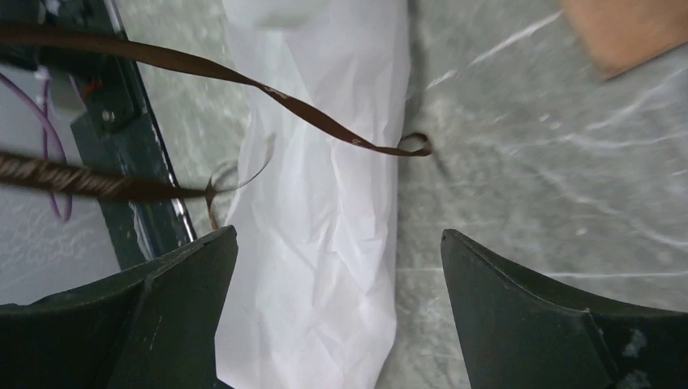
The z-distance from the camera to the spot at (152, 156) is 16.4 inches.
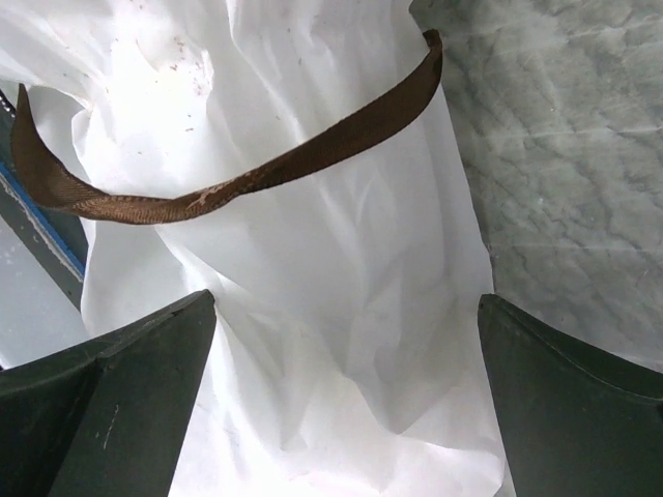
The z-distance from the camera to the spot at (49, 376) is 3.2 inches.
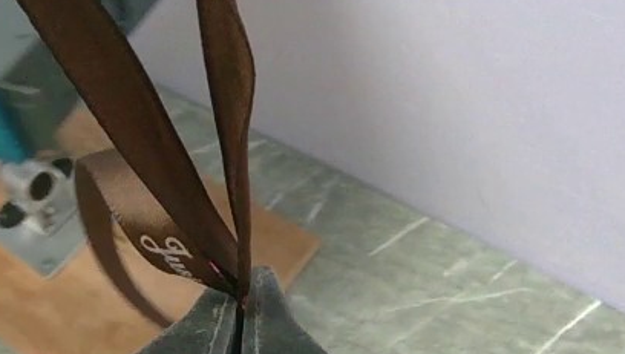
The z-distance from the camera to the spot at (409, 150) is 21.8 inches.
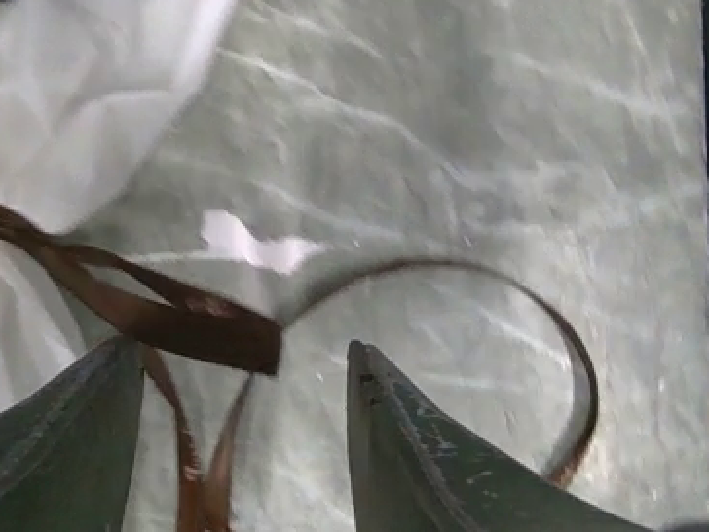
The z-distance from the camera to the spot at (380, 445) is 3.8 inches.
